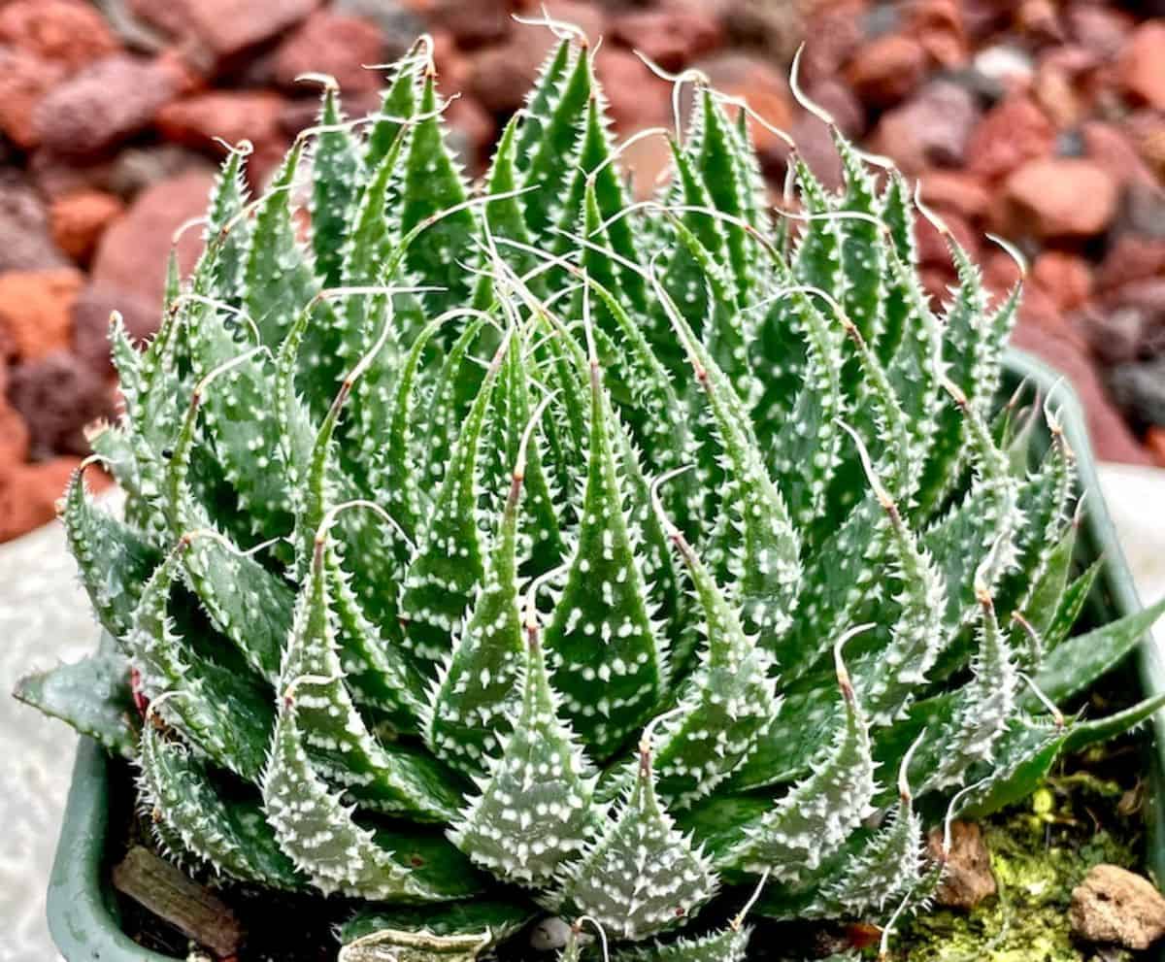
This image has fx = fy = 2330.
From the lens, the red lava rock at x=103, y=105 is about 40.2 cm away.
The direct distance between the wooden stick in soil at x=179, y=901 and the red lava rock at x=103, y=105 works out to 20.3 cm.
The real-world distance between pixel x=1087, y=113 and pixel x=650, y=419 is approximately 24.1 cm.
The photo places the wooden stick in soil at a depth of 23.5 cm.
